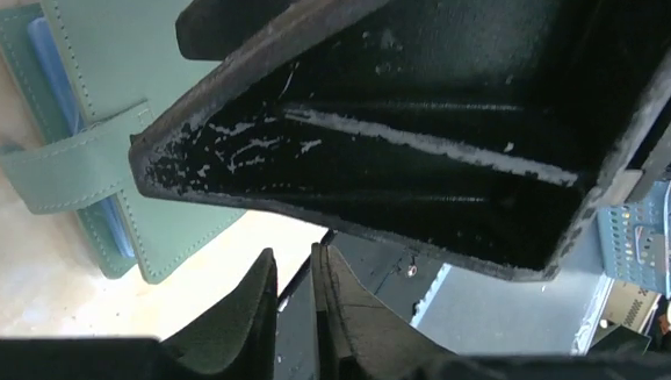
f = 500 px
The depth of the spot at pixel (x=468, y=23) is 7.5 centimeters.
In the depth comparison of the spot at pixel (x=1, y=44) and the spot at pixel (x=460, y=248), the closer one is the spot at pixel (x=460, y=248).
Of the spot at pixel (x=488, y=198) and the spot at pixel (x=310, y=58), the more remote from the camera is the spot at pixel (x=488, y=198).
